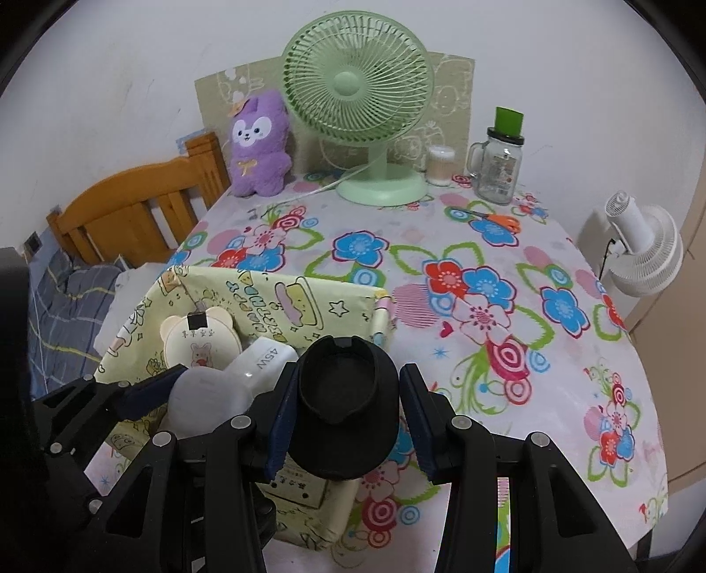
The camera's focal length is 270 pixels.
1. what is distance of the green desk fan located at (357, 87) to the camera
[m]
Roughly 0.263 metres.
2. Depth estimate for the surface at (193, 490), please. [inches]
The camera is 2.5 inches from the surface at (193, 490).
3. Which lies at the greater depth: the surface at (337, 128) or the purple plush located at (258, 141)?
Probably the purple plush located at (258, 141).
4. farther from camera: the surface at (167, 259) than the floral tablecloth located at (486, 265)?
Yep
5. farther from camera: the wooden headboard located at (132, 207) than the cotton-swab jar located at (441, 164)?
Yep
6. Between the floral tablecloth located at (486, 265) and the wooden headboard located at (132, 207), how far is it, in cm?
It comes to 89.2 centimetres.
